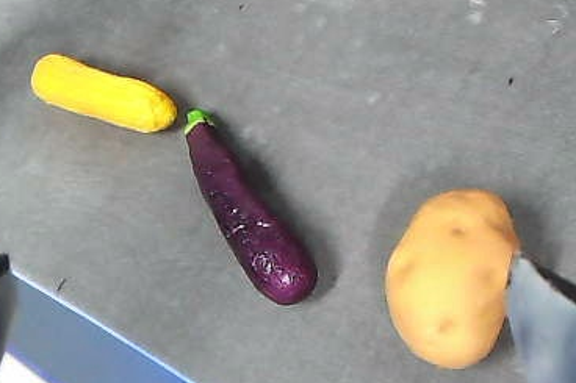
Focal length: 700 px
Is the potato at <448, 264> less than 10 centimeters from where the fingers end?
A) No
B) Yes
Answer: A) No
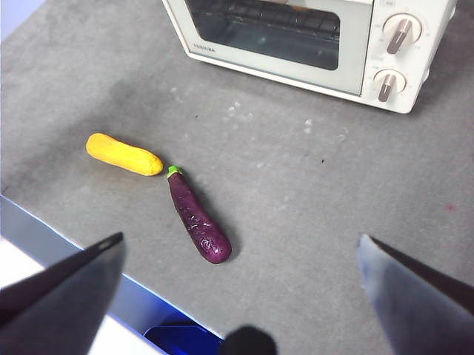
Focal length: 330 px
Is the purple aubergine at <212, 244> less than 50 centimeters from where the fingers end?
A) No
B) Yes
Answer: B) Yes
